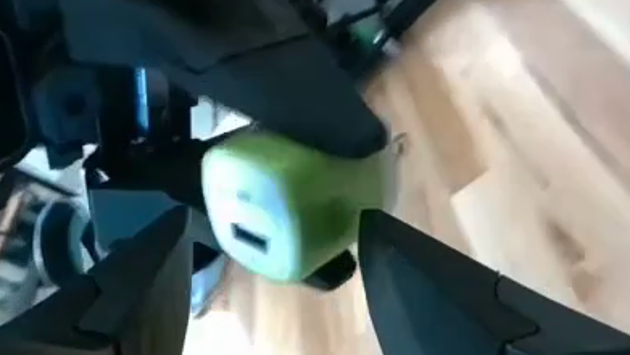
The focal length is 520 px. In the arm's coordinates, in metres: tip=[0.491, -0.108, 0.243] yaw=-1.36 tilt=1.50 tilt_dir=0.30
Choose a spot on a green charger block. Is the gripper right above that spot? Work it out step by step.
Green charger block: at (285, 206)
Going straight down, the gripper lands at: (288, 234)
Offset right in the image ≈ 0.006 m
Offset up in the image ≈ -0.001 m
Image right, in the arm's axes = (cos(yaw), sin(yaw)) = (cos(-1.36), sin(-1.36)) = (0.209, -0.978)
Image up, in the arm's axes = (-sin(yaw), cos(yaw)) = (0.978, 0.209)
Move = offset right * image right + offset up * image up = 0.006 * (0.209, -0.978) + (-0.001) * (0.978, 0.209) = (0.000, -0.006) m
Goal = tip + move = (0.491, -0.108) + (0.000, -0.006) = (0.491, -0.114) m
Distance to move = sqrt(0.000^2 + (-0.006)^2) = 0.006 m
Lined up (within 0.02 m)? 0.006 < 0.02, so yes
